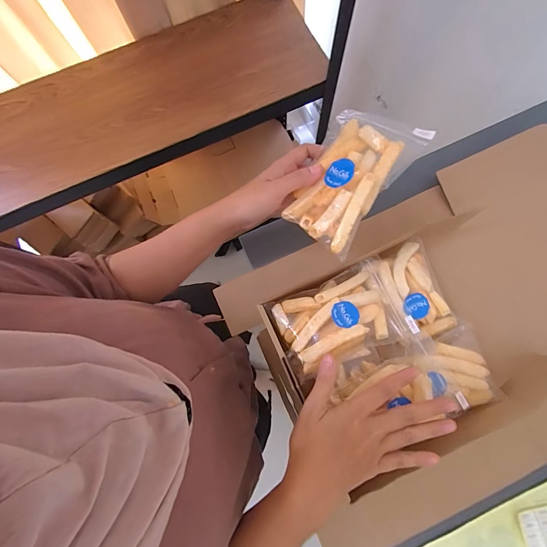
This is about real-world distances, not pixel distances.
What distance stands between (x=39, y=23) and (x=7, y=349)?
892 mm

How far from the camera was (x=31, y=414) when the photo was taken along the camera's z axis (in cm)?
16.6

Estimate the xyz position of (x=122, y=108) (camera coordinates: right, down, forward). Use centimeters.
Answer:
(-35.2, -38.3, 73.7)

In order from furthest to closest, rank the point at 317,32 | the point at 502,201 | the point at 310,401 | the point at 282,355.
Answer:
the point at 317,32
the point at 502,201
the point at 282,355
the point at 310,401

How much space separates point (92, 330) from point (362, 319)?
0.828 feet

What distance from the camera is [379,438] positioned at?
0.949 ft

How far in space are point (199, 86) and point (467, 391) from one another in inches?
31.26

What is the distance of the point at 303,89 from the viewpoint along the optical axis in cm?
72.8

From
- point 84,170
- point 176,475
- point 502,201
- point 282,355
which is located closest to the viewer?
point 176,475

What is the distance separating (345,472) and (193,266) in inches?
10.23

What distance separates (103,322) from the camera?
0.237 metres

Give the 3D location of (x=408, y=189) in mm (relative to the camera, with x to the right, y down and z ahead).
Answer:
(190, -118, 447)

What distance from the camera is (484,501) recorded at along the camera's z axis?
356mm

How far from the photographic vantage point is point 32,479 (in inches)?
5.51

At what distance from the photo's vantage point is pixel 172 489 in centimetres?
20.6

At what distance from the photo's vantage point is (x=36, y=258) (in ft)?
0.905

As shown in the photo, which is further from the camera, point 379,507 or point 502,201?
point 502,201

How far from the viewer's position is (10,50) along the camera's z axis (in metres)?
0.734

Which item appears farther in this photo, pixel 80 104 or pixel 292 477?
pixel 80 104

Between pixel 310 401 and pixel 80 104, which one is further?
pixel 80 104

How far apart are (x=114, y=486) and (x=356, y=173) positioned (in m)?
0.285

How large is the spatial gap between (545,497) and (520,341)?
0.562 feet

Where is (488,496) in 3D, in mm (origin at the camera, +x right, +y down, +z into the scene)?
(243, 252, 358)
